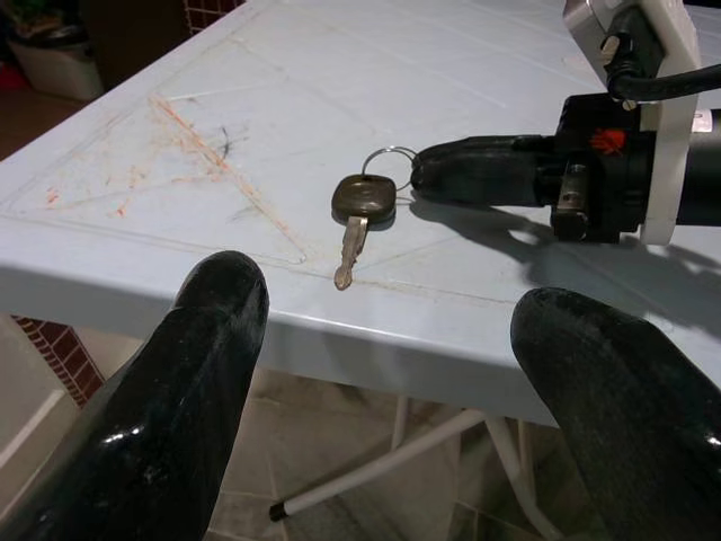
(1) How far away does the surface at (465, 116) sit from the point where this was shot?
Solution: It's roughly 34.7cm from the lens.
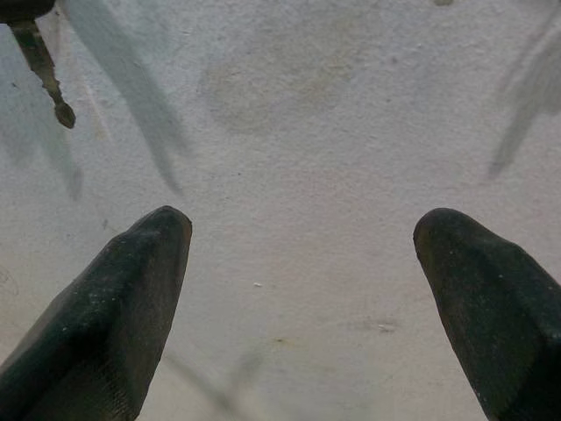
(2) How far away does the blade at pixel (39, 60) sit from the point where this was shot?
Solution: It's roughly 15.9cm from the lens.
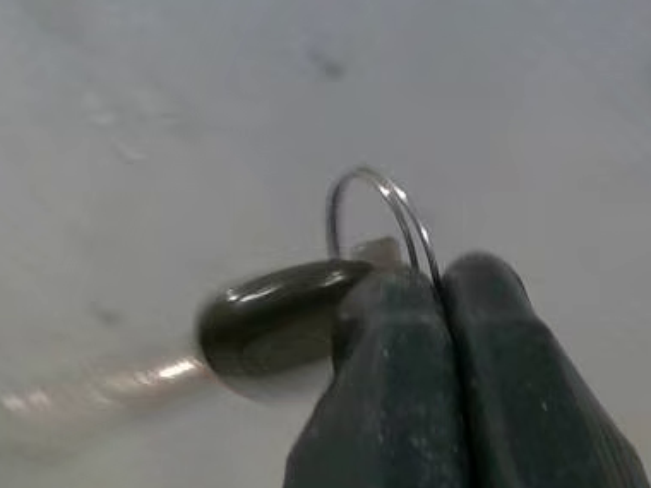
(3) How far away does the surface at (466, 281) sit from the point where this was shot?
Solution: It's roughly 8.6cm from the lens.
